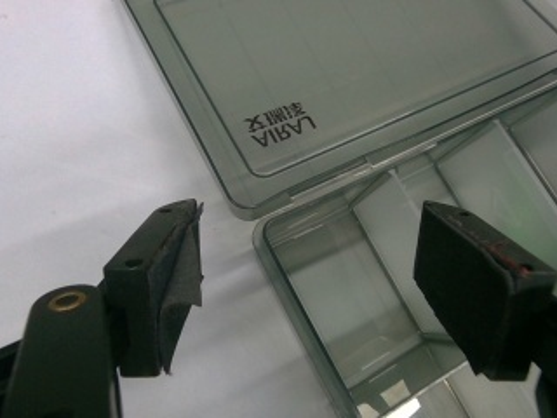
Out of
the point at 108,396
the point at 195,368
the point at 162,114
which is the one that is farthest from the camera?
the point at 162,114

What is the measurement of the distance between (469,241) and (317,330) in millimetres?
86

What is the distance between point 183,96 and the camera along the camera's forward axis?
16.6cm

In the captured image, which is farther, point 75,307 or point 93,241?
point 93,241

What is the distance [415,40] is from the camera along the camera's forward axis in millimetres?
197

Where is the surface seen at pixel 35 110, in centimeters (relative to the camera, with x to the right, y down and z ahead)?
(-10.2, -4.1, 15.6)

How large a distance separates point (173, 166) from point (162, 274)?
9.4 centimetres

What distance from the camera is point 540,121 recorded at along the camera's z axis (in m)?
0.173

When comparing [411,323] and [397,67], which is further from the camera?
[397,67]

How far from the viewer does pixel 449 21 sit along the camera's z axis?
20.6 cm

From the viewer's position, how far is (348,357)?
0.148m

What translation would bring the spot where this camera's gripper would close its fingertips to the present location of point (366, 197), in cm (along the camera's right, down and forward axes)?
(2.6, -1.2, 3.4)

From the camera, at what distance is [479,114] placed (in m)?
0.139

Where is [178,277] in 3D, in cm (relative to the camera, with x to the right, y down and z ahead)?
(-2.2, 1.5, 8.2)

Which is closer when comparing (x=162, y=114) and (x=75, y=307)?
(x=75, y=307)

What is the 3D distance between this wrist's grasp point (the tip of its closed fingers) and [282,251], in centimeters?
4.2

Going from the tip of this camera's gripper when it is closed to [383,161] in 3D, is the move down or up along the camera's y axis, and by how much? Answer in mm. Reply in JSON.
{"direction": "up", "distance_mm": 23}

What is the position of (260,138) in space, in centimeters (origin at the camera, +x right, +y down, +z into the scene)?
(-0.7, -2.7, 14.5)

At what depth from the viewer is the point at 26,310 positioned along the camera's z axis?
134 millimetres

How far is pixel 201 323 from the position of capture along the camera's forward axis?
0.143m

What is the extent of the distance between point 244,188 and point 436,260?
0.226 feet

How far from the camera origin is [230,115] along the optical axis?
16.7 cm

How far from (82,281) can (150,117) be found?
2.88 inches

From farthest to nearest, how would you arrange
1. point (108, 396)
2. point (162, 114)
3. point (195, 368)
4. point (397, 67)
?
point (397, 67) > point (162, 114) > point (195, 368) > point (108, 396)

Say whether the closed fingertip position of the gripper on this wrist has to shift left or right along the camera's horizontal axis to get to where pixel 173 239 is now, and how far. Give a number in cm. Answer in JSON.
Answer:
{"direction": "left", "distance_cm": 3.0}

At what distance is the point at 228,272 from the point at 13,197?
0.292ft
